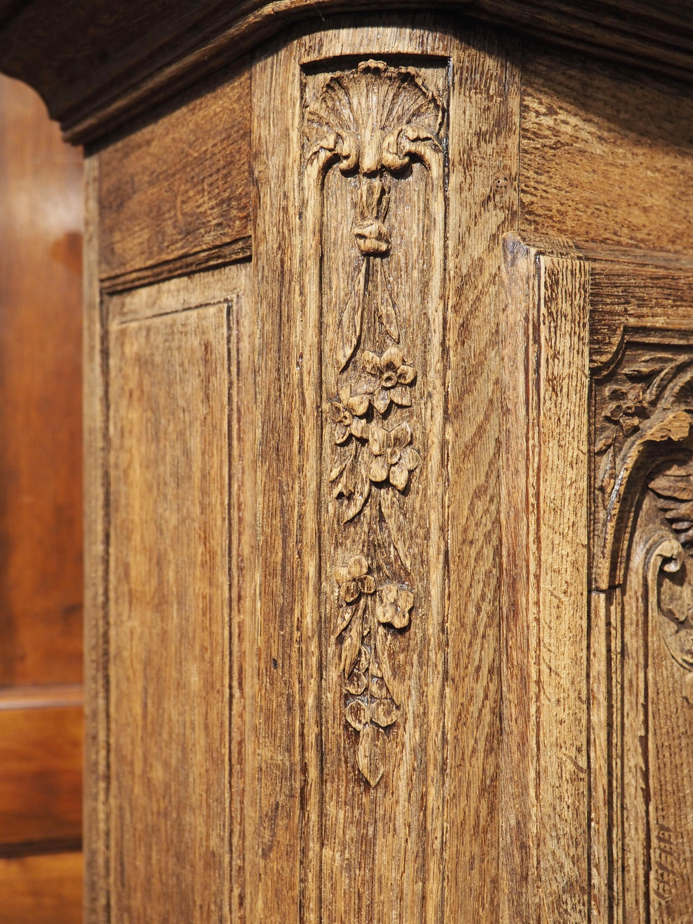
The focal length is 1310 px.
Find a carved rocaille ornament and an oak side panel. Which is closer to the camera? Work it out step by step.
Carved rocaille ornament: at (370, 376), depth ≈ 54.6 cm
Oak side panel: at (168, 620), depth ≈ 65.2 cm
Compare the depths: 54.6 < 65.2
Answer: carved rocaille ornament
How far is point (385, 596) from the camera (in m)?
0.545
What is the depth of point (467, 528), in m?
0.543
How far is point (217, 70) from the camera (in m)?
0.604
